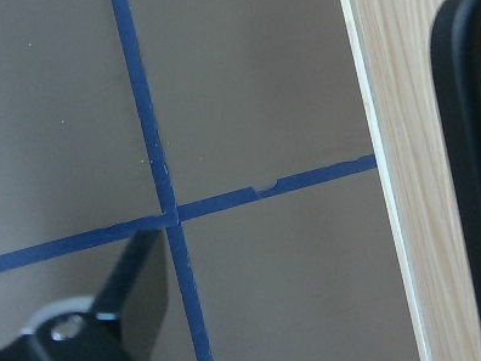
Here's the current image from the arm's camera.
As the gripper's camera sees it, which way, up or down, to aim at the handle near x=479, y=184?
Answer: Up.
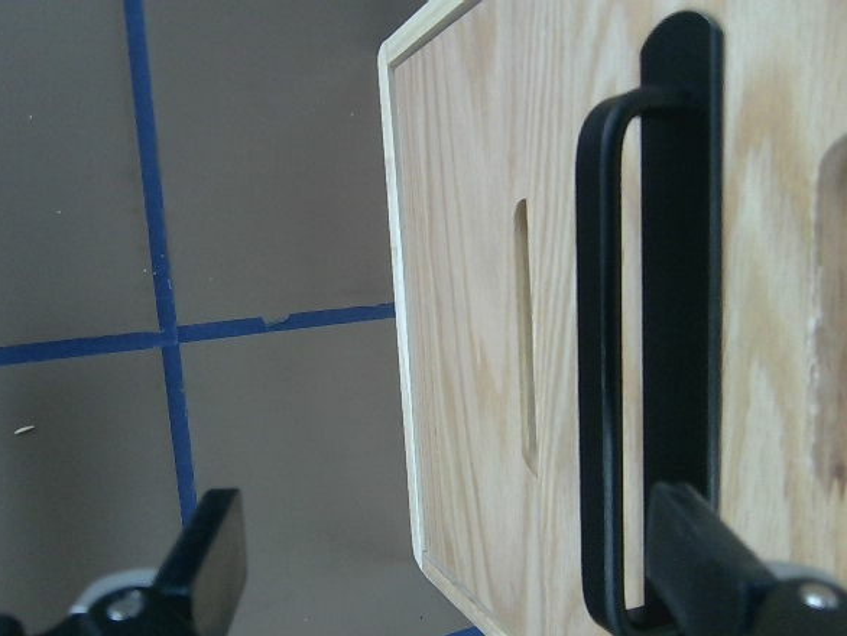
As the gripper's camera sees it, which way, up or down, to aim at the long black metal bar handle near x=600, y=363?
Answer: Up.
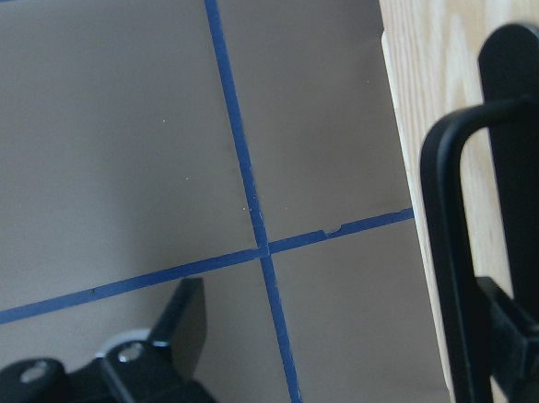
As the gripper's camera sees it, which way, up or down, to aim at the handle near x=442, y=244?
Answer: Up.
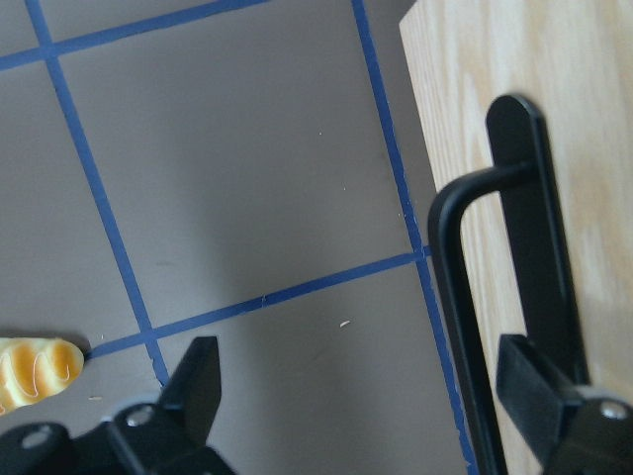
As the gripper's camera sees it, which way, up or down, to aim at the black handle near x=465, y=298?
Answer: Up.
